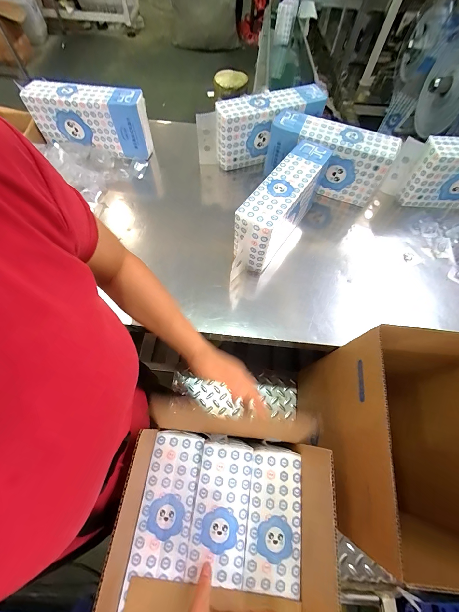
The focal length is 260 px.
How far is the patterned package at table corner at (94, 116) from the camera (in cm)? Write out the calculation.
Opposite edges: (24, 106), (148, 117)
Actual size ≈ 36.8 cm
Size in the image = √((148 − 24)² + (117 − 106)²) = 124 px
Distance from the camera = focal length × actual size ÷ size in the image = 260 × 36.8 ÷ 124 = 77.2 cm
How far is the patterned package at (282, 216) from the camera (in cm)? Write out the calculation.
Opposite edges: (325, 147), (232, 272)
Actual size ≈ 39.0 cm
Size in the image = √((325 − 232)² + (272 − 147)²) = 156 px
Distance from the camera = focal length × actual size ÷ size in the image = 260 × 39.0 ÷ 156 = 65.0 cm
